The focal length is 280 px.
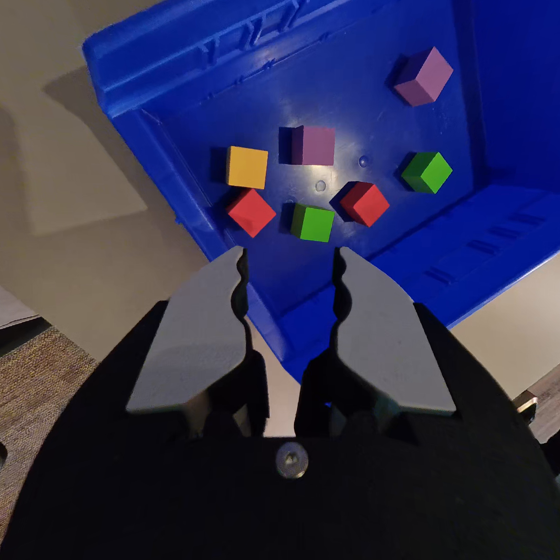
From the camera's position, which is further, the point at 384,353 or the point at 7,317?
the point at 7,317

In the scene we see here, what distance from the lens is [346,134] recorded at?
0.219 metres

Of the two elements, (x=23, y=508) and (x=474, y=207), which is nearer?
(x=23, y=508)

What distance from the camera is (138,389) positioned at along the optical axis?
0.224ft

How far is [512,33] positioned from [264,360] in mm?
341

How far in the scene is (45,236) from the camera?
0.193 meters

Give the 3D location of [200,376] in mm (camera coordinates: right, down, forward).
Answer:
(-19, 24, 71)

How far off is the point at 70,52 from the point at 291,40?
129 millimetres

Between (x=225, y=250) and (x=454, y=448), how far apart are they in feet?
0.496

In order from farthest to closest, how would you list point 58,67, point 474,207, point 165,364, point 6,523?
point 6,523
point 474,207
point 58,67
point 165,364

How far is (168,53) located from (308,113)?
12.1 cm

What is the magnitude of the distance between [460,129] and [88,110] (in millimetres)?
299

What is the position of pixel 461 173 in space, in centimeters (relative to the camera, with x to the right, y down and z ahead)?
(18.2, -10.6, 26.4)

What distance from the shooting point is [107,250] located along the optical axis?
20.6 cm

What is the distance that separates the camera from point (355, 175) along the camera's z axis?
9.24 inches

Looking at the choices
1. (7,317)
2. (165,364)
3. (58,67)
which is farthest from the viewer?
(7,317)

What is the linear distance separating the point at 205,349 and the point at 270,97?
191 millimetres

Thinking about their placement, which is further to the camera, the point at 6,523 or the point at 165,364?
the point at 6,523

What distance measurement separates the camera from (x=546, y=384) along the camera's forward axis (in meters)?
2.003

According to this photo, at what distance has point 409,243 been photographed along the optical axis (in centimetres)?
26.6

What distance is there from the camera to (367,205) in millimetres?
220

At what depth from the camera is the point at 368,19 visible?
0.629 feet

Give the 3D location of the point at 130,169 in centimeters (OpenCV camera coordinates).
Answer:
(-10.1, -7.6, 19.1)
